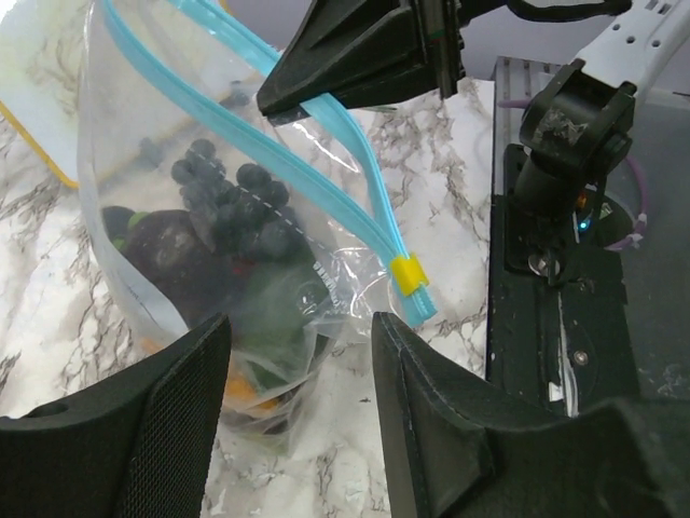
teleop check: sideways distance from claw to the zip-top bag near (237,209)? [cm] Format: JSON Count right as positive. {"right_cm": -3.3}
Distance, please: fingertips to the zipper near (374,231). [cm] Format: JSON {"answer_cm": 5.6}
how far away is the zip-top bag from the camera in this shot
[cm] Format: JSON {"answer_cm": 22.2}
